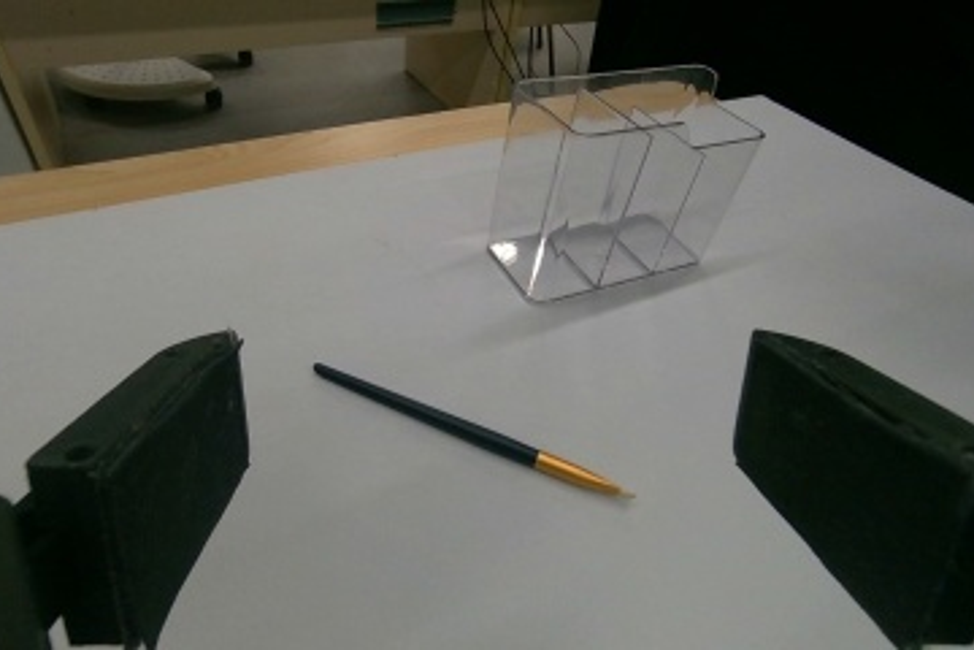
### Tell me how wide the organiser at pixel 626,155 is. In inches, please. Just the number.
5.2

